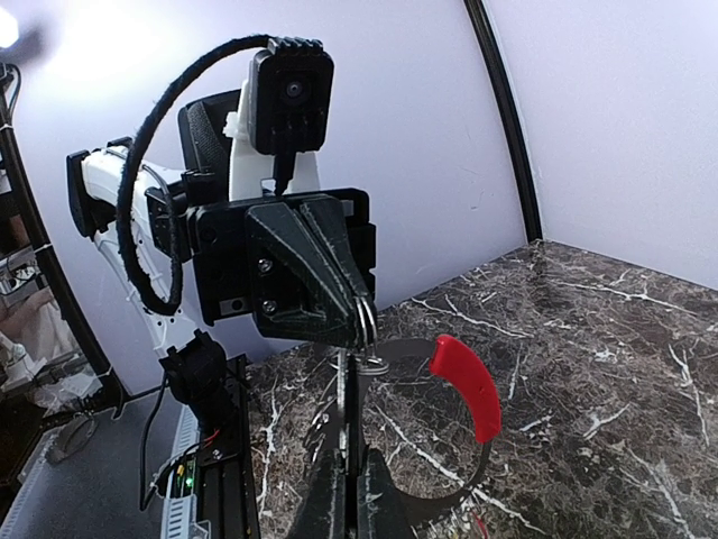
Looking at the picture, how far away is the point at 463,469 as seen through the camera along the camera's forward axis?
34.3 cm

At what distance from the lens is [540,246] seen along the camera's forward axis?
0.772 meters

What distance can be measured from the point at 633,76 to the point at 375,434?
2.170 feet

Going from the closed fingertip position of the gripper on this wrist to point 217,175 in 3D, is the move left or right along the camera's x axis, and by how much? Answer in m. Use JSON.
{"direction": "left", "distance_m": 0.089}

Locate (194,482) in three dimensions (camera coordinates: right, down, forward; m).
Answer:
(-0.202, 0.278, 0.425)

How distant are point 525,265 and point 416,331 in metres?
0.283

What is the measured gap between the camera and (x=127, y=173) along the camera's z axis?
5.19 inches

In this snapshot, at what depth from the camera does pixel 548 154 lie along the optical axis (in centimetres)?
72.6

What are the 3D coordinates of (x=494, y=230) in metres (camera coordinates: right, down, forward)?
(0.338, -0.092, 0.845)

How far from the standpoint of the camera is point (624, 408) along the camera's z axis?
0.323 metres

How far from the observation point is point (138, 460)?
0.491m

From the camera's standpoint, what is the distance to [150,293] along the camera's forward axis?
15.4cm

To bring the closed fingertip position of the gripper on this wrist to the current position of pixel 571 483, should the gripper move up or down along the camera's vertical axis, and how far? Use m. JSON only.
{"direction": "down", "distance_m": 0.144}

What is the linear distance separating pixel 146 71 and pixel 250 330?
53.6 centimetres

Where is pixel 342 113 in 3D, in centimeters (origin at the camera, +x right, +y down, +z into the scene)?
(-1.1, -29.7, 69.1)

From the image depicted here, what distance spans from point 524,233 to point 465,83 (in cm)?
38.3

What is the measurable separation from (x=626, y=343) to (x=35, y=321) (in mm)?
1632

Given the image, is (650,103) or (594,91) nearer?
(650,103)

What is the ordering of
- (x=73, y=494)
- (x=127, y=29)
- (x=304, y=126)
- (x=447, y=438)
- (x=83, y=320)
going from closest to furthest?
(x=304, y=126)
(x=447, y=438)
(x=73, y=494)
(x=127, y=29)
(x=83, y=320)

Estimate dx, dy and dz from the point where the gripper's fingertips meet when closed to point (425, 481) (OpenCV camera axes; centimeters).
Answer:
(7.8, 16.2, 25.2)

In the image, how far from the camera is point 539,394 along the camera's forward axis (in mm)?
400

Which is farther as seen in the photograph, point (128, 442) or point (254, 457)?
point (128, 442)

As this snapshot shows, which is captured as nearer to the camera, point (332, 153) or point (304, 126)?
point (304, 126)

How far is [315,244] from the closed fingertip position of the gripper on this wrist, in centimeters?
9.0

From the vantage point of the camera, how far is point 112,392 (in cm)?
67.0

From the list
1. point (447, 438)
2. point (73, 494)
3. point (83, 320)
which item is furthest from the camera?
point (83, 320)

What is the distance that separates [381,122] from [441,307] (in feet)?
1.218
